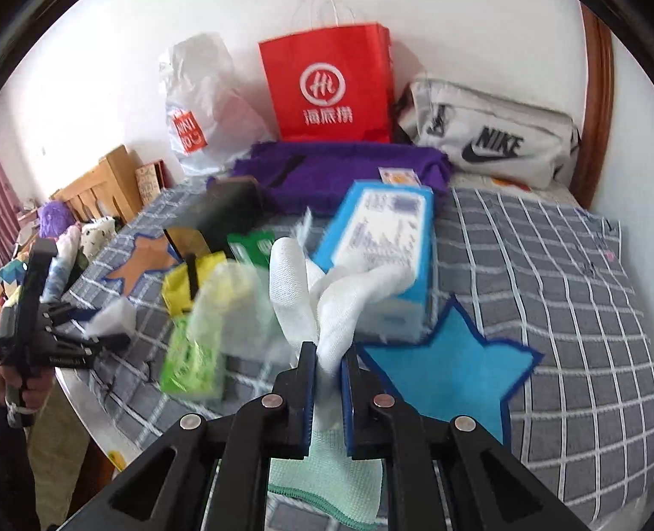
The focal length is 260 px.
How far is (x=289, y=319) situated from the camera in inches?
5.16

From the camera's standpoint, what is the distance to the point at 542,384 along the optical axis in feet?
0.458

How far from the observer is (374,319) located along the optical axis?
19.2 centimetres

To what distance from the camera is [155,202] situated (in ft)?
1.601

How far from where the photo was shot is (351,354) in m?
0.107

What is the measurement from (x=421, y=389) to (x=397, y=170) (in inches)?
13.73

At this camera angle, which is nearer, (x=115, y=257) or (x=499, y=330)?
(x=499, y=330)

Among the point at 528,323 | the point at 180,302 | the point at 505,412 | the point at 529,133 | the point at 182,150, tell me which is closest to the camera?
the point at 505,412

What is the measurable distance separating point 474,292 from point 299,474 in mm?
215

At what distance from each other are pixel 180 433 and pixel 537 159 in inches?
21.66

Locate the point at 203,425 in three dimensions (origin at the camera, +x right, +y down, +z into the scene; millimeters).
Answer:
(-37, 47, 61)

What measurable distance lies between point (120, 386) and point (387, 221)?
312 mm

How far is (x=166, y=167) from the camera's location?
2.547 feet

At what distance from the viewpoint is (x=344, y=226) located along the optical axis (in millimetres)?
226

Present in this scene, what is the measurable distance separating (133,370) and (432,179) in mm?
437

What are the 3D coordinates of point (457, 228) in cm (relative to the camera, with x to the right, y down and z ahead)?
(15.9, -4.7, 29.3)

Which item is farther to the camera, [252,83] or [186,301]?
[252,83]

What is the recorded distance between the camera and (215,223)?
0.906ft

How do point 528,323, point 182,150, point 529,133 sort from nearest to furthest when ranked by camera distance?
1. point 528,323
2. point 529,133
3. point 182,150

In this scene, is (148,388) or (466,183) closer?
(148,388)

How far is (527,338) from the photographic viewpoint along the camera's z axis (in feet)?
0.549

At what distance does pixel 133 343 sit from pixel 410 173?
449 millimetres

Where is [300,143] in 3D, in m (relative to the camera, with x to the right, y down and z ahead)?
(-0.053, -0.248, 0.492)
